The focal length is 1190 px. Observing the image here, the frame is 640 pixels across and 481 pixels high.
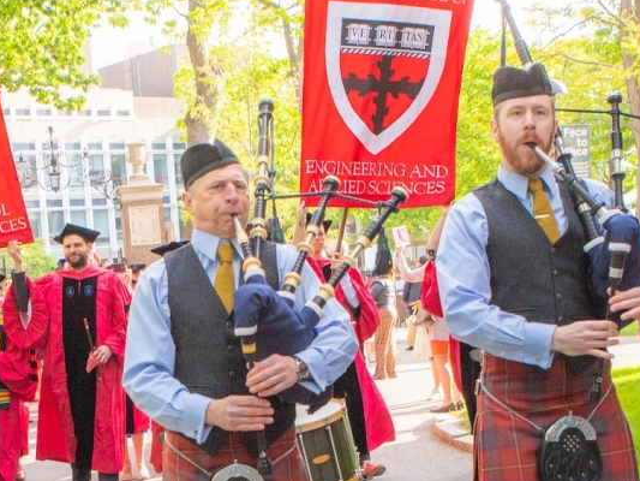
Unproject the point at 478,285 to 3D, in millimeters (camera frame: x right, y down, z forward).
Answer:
(525, 151, 3932)

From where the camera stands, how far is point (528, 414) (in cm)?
398

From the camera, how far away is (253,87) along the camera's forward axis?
28.6 meters

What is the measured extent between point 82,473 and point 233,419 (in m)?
6.09

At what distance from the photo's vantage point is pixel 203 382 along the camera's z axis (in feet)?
12.3

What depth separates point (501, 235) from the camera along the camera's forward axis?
4038 millimetres

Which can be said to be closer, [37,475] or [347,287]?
[347,287]

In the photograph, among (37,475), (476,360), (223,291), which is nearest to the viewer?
(223,291)

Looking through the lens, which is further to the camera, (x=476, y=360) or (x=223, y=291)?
(x=476, y=360)

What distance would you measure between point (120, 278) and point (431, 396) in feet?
21.8

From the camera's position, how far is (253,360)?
3.66m

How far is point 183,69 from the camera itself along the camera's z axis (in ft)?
88.0

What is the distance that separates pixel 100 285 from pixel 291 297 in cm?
578

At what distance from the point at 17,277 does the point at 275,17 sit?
16.9 m

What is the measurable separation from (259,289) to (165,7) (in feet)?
73.4

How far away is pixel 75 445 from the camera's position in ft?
30.2

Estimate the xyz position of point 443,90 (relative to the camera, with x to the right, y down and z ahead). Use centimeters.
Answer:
(81, -97, 787)

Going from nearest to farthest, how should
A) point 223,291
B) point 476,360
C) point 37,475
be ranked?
point 223,291, point 476,360, point 37,475

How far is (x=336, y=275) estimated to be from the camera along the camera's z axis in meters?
3.90

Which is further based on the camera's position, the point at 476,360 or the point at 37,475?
the point at 37,475

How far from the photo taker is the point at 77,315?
371 inches

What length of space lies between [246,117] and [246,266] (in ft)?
131

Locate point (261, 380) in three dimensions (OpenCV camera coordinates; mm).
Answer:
(-175, 419, 3528)
